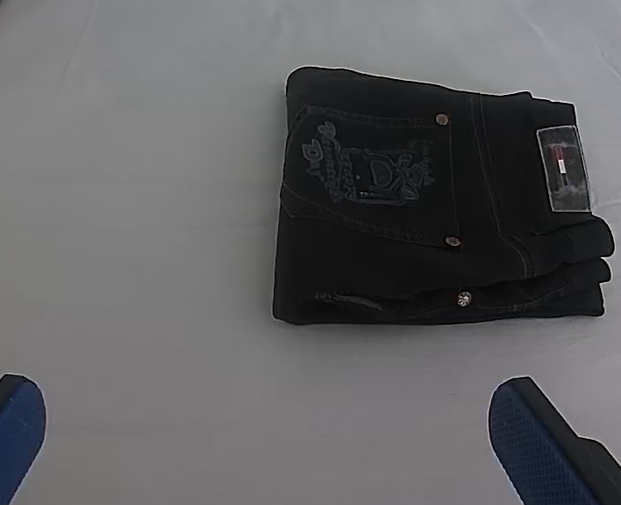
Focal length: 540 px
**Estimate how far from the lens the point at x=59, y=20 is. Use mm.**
597 millimeters

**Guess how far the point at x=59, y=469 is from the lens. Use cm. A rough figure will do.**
29 centimeters

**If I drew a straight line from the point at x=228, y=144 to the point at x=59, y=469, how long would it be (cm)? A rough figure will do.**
30 centimeters

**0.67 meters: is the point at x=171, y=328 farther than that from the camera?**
no

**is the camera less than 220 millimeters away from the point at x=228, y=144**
no

